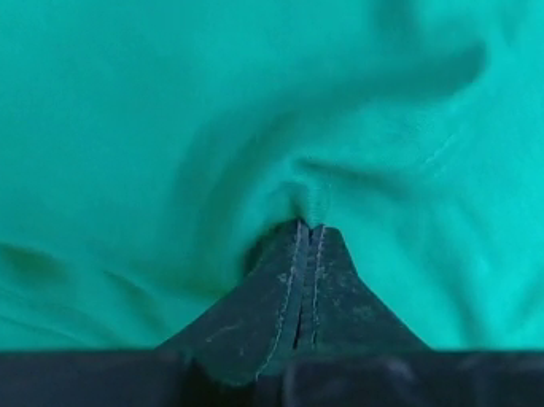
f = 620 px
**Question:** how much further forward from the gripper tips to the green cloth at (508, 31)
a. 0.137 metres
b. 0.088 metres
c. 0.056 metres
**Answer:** c

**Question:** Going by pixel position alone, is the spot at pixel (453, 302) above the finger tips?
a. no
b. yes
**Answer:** a

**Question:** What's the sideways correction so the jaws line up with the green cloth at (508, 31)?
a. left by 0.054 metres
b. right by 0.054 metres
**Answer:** b

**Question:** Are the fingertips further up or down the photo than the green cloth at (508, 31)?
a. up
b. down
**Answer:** b

